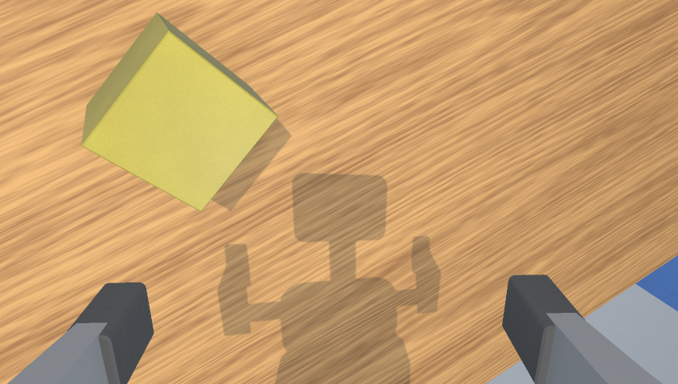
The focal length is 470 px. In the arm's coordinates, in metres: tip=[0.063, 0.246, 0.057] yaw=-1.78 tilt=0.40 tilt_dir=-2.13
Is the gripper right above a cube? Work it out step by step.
Cube: at (175, 116)
Where the gripper would land: (223, 129)
Error right in the image ≈ -0.024 m
Error up in the image ≈ 0.027 m
Image right, in the arm's axes = (cos(yaw), sin(yaw)) = (cos(-1.78), sin(-1.78)) = (-0.208, -0.978)
Image up, in the arm's axes = (-sin(yaw), cos(yaw)) = (0.978, -0.208)
Move = error right × image right + error up × image up = -0.024 × (-0.208, -0.978) + 0.027 × (0.978, -0.208) = (0.031, 0.018) m
New position = tip + move = (0.063, 0.246) + (0.031, 0.018) = (0.094, 0.264) m
Length of the move = √(0.031² + 0.018²) = 0.036 m
Lined up (within 0.02 m)? 0.036 ≥ 0.02, so no
